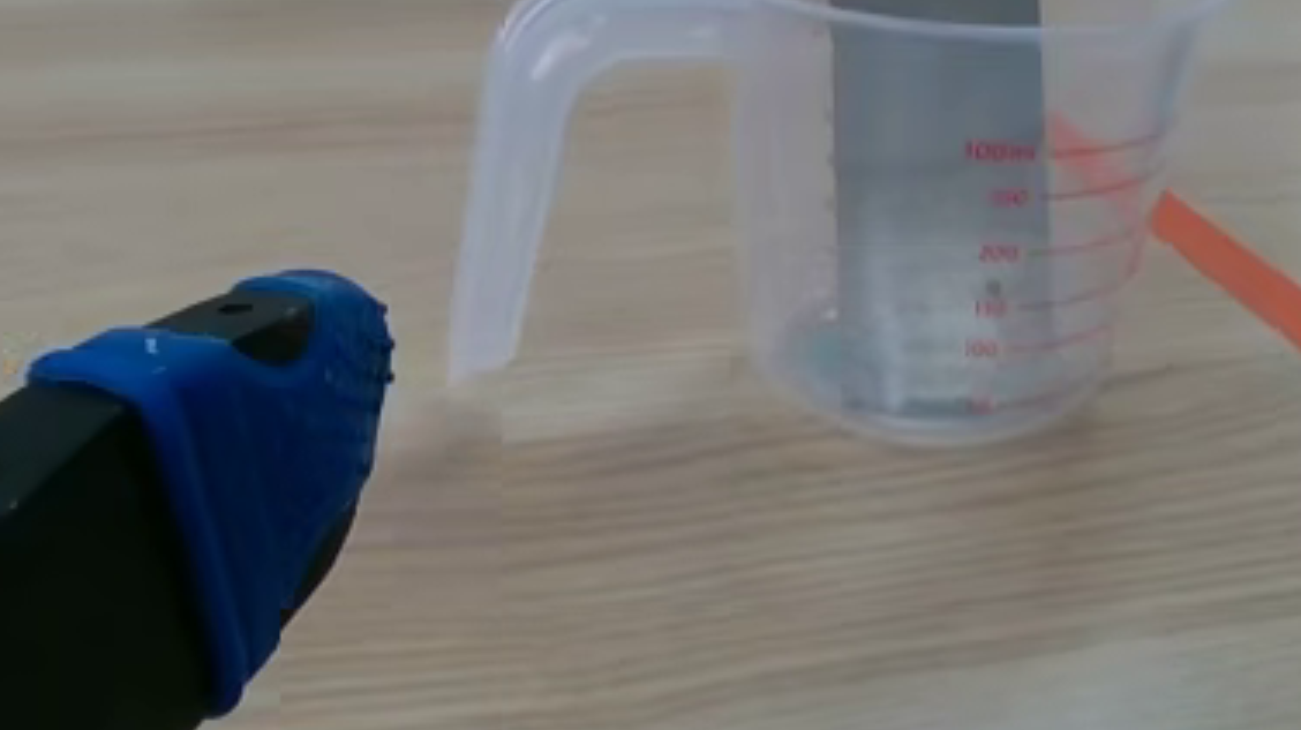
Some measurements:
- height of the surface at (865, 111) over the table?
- It's 73 mm up.
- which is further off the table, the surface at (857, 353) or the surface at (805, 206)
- The surface at (805, 206) is higher.
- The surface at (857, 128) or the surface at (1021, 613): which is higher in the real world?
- It's the surface at (857, 128).
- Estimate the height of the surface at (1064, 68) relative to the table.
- It's 83 mm up.
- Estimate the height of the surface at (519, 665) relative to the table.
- It's 0 mm up.
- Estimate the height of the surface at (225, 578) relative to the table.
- It's 80 mm up.
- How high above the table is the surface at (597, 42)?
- It's 75 mm up.
